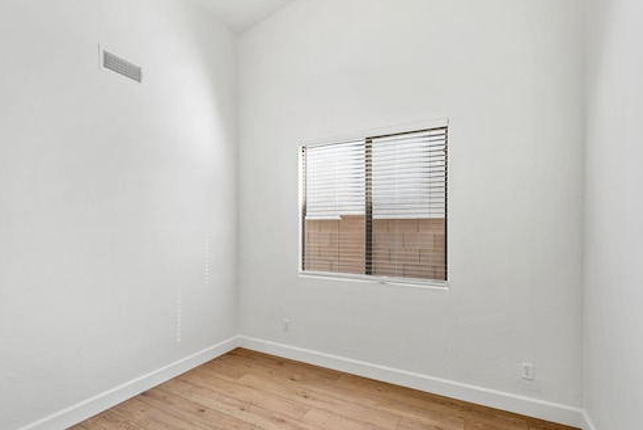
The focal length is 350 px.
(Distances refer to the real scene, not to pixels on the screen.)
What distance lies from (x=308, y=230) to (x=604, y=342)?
2263mm

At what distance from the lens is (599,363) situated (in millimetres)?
2114

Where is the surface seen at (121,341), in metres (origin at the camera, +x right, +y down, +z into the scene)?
(-1.51, 0.95, 2.43)

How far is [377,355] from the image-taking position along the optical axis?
2993 millimetres

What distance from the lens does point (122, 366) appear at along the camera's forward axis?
2.43 metres

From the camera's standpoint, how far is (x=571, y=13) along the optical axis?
2.51 metres

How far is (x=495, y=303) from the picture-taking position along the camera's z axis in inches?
104

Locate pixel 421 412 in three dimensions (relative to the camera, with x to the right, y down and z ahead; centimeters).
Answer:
(69, 140, 250)

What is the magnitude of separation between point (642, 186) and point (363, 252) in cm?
189

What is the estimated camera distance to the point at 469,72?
275cm

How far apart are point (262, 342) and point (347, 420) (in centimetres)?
140

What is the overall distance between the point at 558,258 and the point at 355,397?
172cm

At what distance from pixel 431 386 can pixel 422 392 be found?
9 cm

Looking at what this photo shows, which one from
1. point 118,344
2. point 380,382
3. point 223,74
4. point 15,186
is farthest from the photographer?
point 223,74

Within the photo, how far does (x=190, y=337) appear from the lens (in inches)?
120

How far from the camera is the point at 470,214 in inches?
108

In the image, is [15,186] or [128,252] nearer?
[15,186]

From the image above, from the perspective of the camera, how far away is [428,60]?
2893 mm

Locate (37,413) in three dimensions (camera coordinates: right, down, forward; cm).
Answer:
(-173, 121, 189)

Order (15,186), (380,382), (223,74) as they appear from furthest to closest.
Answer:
(223,74), (380,382), (15,186)

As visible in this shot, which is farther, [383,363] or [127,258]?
[383,363]

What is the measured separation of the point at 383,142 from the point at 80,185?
2.39 m

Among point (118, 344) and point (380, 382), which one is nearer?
point (118, 344)
